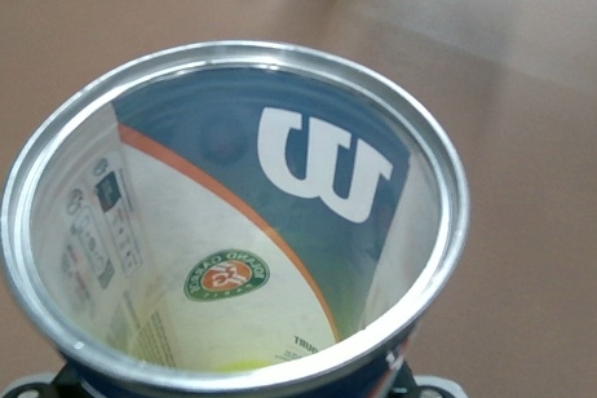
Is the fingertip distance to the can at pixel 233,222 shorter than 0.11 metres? yes
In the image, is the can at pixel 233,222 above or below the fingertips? above
